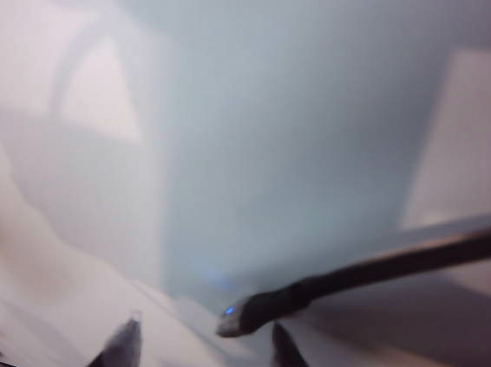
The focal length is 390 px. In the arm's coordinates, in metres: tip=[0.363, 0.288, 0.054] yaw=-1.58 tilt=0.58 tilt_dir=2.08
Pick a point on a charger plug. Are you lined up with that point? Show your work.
Charger plug: pixel (248, 312)
Spot straight below the gripper: (244, 264)
Gap right in the picture ≈ 0.005 m
Gap up in the picture ≈ -0.008 m
Picture right, in the arm's axes = (cos(yaw), sin(yaw)) = (cos(-1.58), sin(-1.58)) = (-0.009, -1.000)
Picture up, in the arm's axes = (-sin(yaw), cos(yaw)) = (1.000, -0.009)
Move = gap right × picture right + gap up × picture up = 0.005 × (-0.009, -1.000) + (-0.008) × (1.000, -0.009) = (-0.008, -0.005) m
Target = tip + move = (0.363, 0.288) + (-0.008, -0.005) = (0.355, 0.283) m
Length of the move = √((-0.008)² + (-0.005)²) = 0.009 m
Lined up (within 0.02 m)? 0.009 < 0.02, so yes
